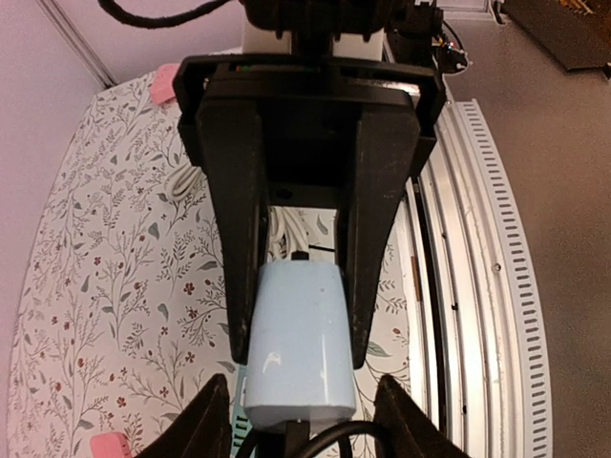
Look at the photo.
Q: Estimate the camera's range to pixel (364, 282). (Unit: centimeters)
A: 9.1 cm
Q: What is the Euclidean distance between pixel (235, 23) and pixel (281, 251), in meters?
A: 0.579 m
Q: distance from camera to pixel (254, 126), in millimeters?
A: 94 mm
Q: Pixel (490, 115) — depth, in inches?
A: 17.5 in
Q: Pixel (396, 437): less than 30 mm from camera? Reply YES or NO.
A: NO
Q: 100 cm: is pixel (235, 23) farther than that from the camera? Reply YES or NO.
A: NO
